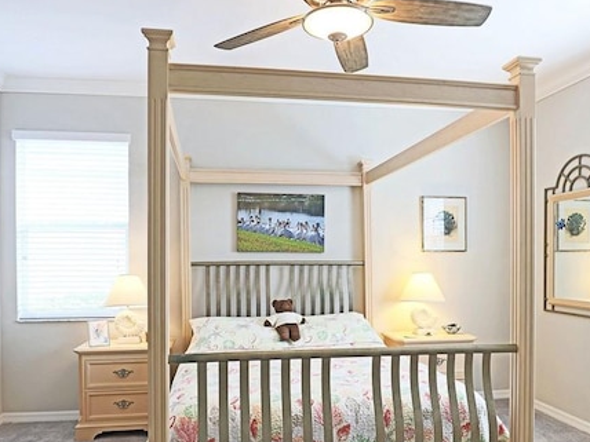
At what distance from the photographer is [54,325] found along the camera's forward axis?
13.3 ft

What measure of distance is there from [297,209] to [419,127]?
1.37 meters

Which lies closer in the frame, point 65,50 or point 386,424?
point 386,424

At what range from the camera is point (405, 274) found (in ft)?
15.0

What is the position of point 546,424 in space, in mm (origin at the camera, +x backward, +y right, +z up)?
(-3841, 1937, -1573)

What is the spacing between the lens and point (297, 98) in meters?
2.12

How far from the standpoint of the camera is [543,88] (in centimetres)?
435

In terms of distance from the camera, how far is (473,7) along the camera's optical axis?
6.85 ft

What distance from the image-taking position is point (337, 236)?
4.46 metres

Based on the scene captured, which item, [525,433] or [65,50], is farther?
[65,50]

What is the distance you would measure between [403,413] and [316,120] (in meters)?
2.89

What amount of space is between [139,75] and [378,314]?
280 cm

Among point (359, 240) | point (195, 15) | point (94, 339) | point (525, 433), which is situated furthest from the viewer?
point (359, 240)

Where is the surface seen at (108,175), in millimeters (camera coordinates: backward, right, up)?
(-4218, -1531, 365)

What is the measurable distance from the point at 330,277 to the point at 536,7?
241 cm

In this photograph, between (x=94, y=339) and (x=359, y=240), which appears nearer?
(x=94, y=339)

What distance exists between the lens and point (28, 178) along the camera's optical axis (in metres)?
4.12

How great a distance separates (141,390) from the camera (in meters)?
3.67

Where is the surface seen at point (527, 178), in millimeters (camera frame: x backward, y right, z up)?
(-2225, 996, 179)

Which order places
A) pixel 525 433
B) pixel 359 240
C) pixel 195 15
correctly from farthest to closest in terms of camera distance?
1. pixel 359 240
2. pixel 195 15
3. pixel 525 433

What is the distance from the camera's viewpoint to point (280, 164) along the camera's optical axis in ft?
14.6

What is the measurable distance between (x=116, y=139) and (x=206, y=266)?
4.12ft

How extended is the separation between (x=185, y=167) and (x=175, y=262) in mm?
759
